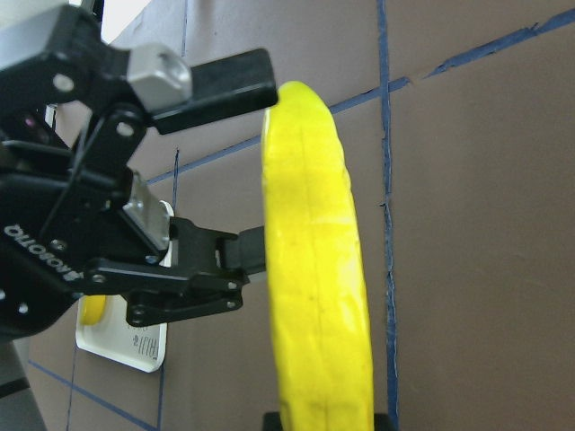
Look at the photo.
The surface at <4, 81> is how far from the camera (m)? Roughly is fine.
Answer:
about 0.13 m
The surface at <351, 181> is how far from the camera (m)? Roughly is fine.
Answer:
about 0.41 m
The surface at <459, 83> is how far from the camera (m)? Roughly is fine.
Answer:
about 0.34 m
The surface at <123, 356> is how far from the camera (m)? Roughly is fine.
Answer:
about 0.72 m
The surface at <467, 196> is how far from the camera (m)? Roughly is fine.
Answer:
about 0.32 m
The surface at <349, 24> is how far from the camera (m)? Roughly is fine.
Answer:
about 0.44 m
